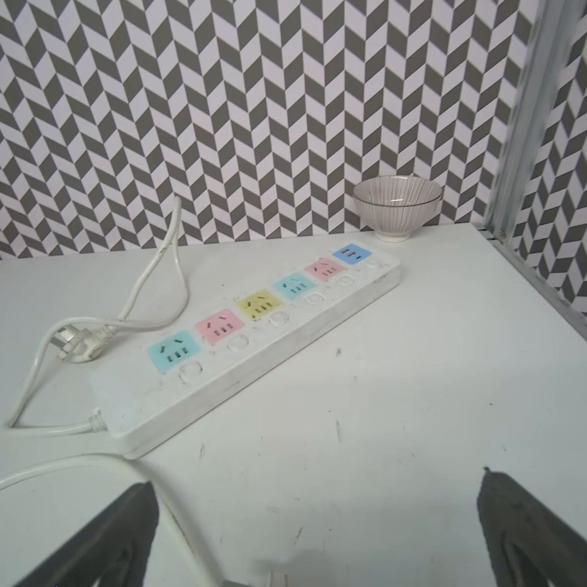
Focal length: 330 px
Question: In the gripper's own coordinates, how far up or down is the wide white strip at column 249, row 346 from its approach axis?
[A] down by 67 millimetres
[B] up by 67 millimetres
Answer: A

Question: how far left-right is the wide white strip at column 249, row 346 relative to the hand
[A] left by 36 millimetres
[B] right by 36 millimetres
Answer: A

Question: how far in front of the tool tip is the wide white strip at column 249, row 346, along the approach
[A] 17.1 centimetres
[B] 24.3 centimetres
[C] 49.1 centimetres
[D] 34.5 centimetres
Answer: A

